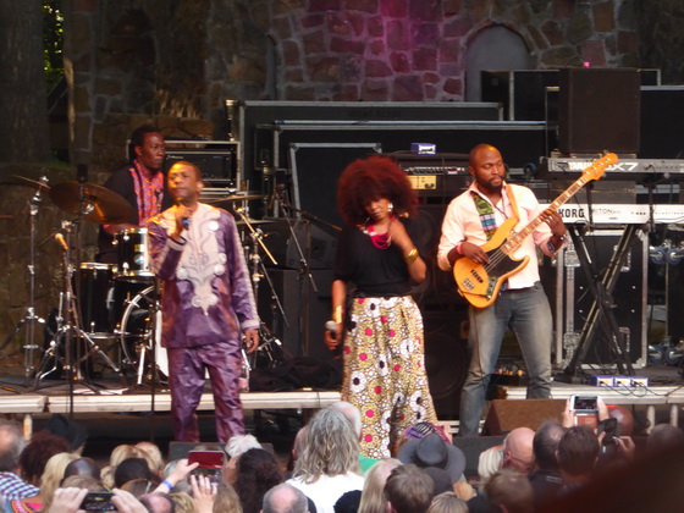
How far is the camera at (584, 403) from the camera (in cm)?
2650.0
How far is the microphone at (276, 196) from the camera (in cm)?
3680.0
